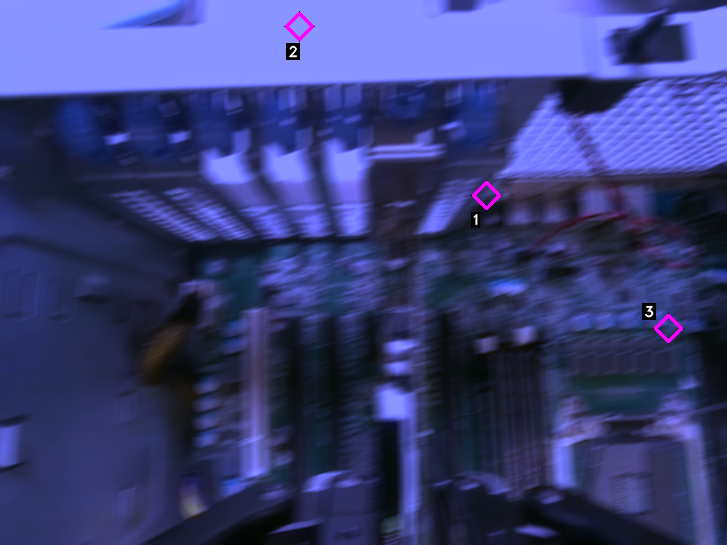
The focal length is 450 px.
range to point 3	247 millimeters
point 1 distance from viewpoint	233 millimeters
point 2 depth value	107 millimeters
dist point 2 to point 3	249 millimeters
